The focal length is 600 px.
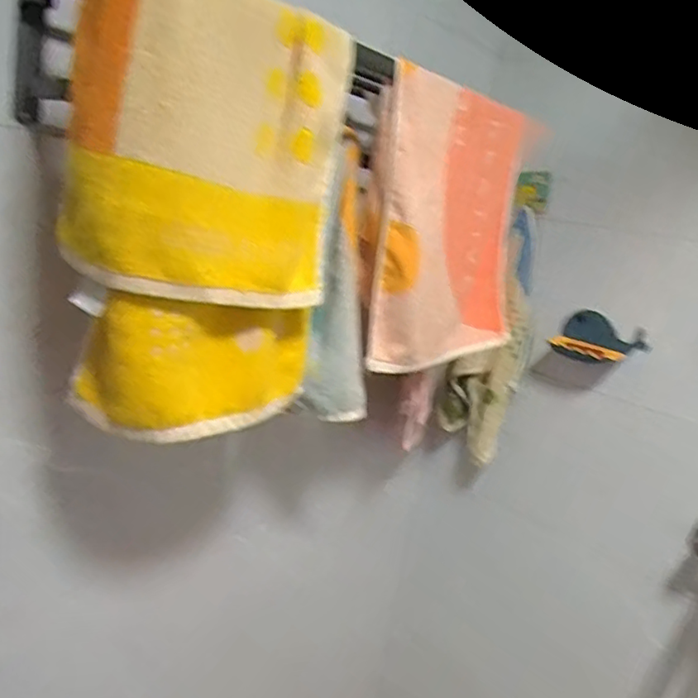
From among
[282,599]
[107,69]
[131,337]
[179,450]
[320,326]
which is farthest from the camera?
[282,599]

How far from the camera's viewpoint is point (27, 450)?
2.393 ft

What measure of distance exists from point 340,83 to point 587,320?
693 millimetres

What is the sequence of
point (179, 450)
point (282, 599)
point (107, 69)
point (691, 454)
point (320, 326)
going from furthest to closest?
1. point (282, 599)
2. point (691, 454)
3. point (179, 450)
4. point (320, 326)
5. point (107, 69)

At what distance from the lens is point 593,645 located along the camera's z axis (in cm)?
112.3

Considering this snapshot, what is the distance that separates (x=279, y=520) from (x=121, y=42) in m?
0.836

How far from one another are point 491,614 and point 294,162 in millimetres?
1010

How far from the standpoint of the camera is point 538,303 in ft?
3.759

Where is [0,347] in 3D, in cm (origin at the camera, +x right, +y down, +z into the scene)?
(-39.6, -0.1, 68.6)

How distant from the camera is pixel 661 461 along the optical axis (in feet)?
3.491

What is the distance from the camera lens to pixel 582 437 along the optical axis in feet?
3.718

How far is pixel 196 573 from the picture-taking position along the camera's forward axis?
41.62 inches

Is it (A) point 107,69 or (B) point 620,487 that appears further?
(B) point 620,487

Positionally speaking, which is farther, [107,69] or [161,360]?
[161,360]

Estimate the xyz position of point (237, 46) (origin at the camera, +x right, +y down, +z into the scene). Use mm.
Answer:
(-101, -274, 546)

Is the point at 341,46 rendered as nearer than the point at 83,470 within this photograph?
Yes

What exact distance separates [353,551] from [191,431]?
2.255 ft

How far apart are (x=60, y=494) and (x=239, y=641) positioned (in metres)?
0.536

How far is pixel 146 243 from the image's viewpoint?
0.538m

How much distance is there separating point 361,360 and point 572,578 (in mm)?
686

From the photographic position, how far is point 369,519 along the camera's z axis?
122.6 cm

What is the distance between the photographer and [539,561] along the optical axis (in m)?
1.187

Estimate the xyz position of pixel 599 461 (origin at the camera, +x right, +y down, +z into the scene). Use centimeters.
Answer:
(46.6, 20.9, 112.3)
